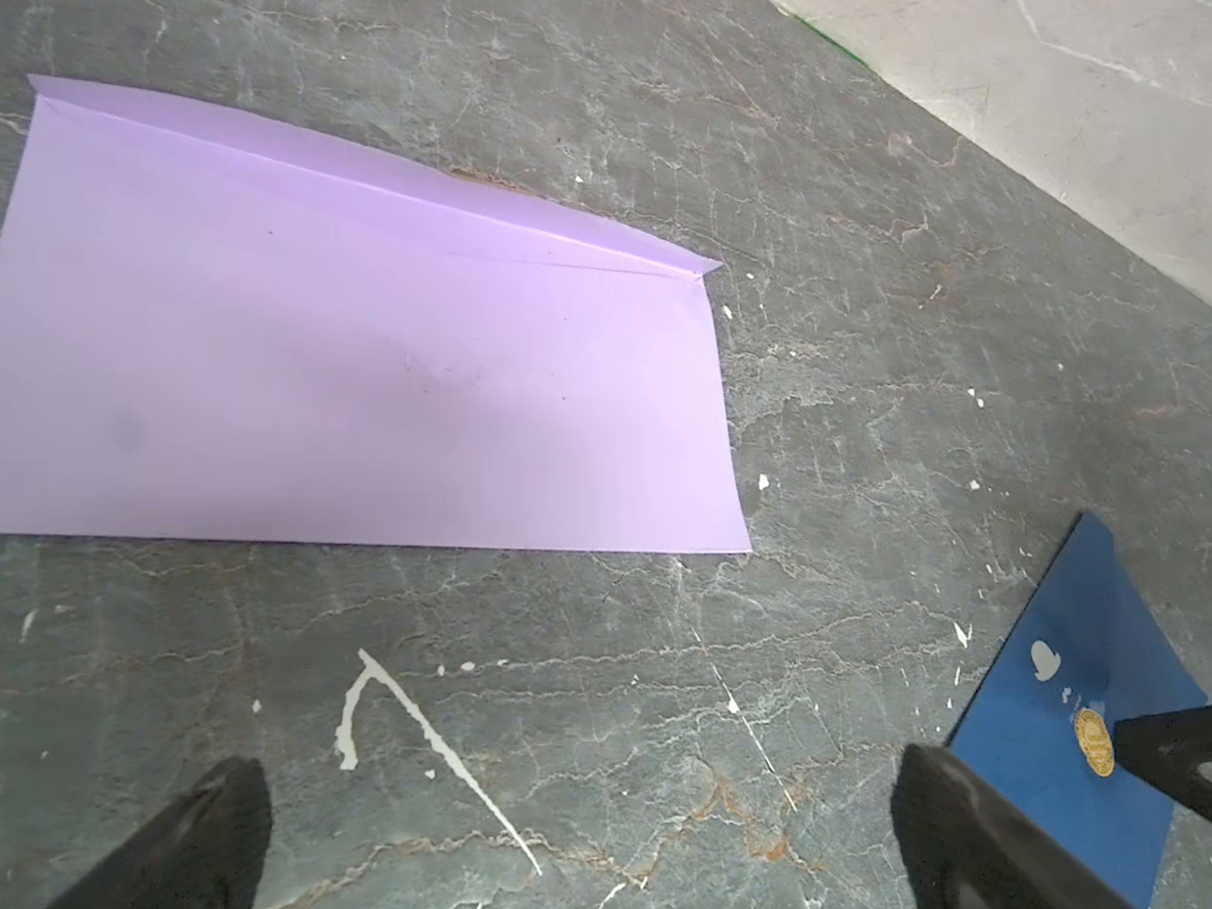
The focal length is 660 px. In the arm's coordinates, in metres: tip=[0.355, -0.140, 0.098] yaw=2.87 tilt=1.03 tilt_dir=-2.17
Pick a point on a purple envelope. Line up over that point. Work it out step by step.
Purple envelope: pixel (337, 375)
Spot straight below the gripper: (423, 797)
Offset right in the picture ≈ -0.037 m
Offset up in the picture ≈ 0.101 m
Picture right, in the arm's axes = (cos(yaw), sin(yaw)) = (cos(2.87), sin(2.87)) = (-0.963, 0.268)
Picture up, in the arm's axes = (-sin(yaw), cos(yaw)) = (-0.268, -0.963)
Move = offset right × picture right + offset up × picture up = -0.037 × (-0.963, 0.268) + 0.101 × (-0.268, -0.963) = (0.009, -0.107) m
Goal = tip + move = (0.355, -0.140) + (0.009, -0.107) = (0.364, -0.247) m
Distance to move = √(0.009² + (-0.107)²) = 0.107 m
Lined up to begin with (within 0.02 m)? 0.107 ≥ 0.02, so no
